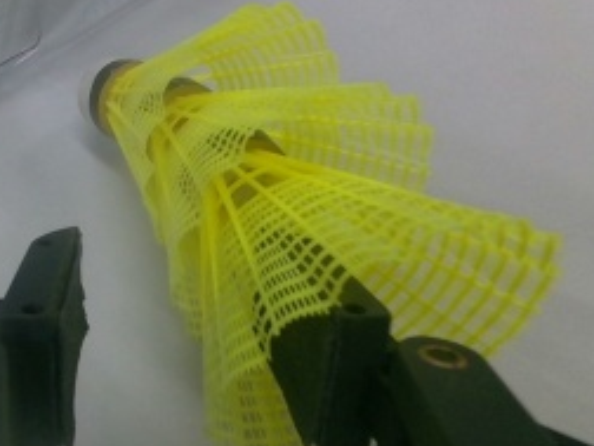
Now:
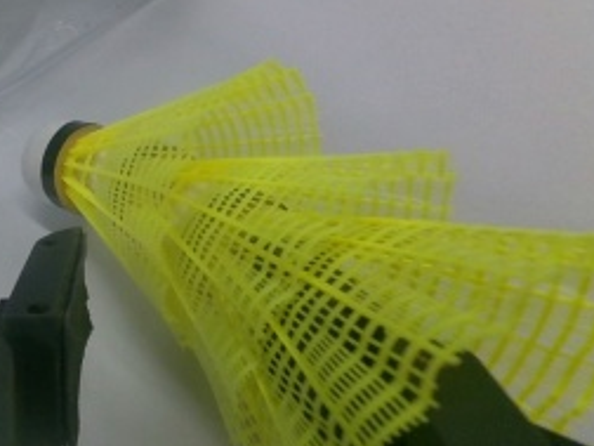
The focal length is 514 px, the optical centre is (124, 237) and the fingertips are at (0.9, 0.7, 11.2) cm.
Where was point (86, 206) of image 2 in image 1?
[121, 133]
